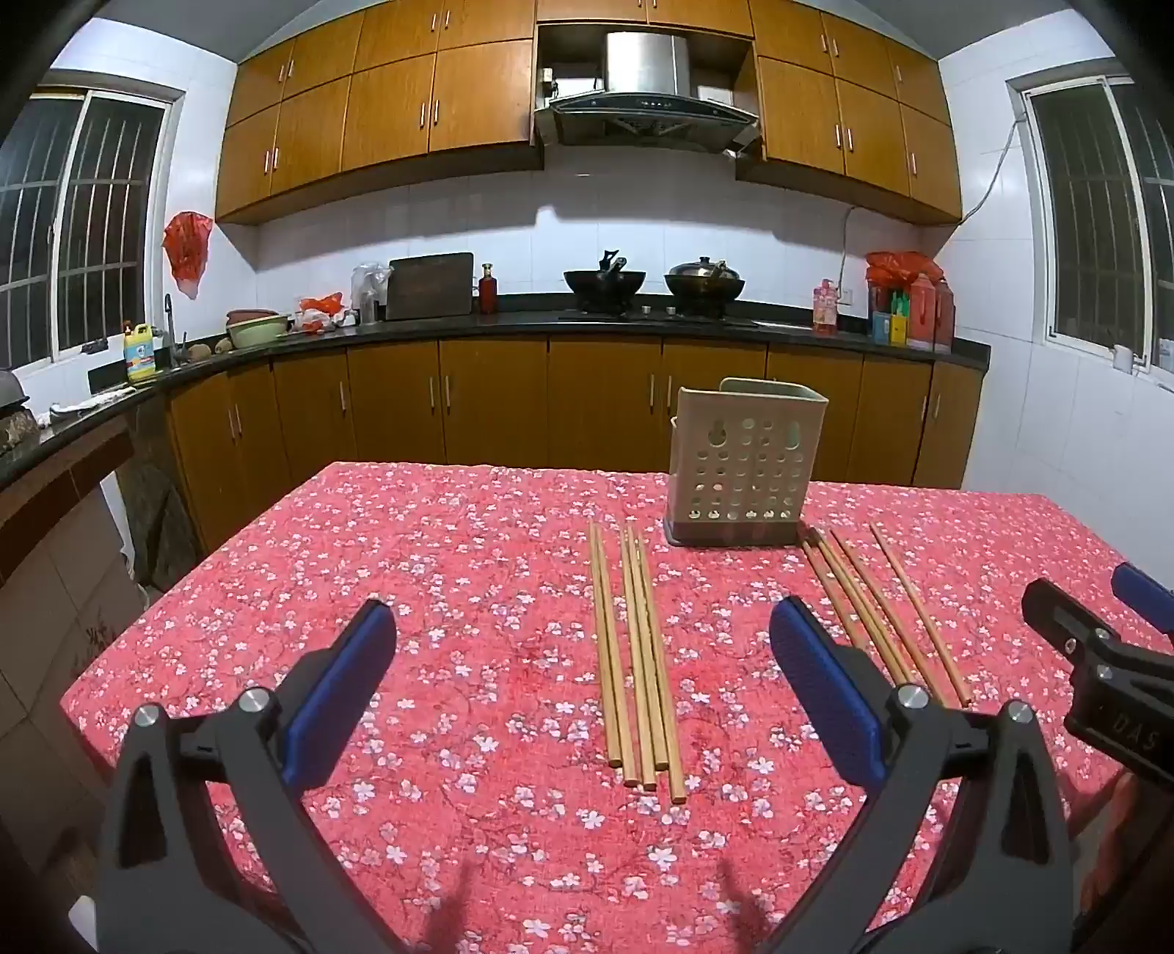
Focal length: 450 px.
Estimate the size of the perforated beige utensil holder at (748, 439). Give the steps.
Real size: about 15.6 cm
Edges: (739, 545), (752, 379)
Size in pixels = sqrt((752 - 739)^2 + (545 - 379)^2) = 167 px
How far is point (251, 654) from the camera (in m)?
0.238
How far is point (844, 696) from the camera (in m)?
0.071
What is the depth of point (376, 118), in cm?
127.1
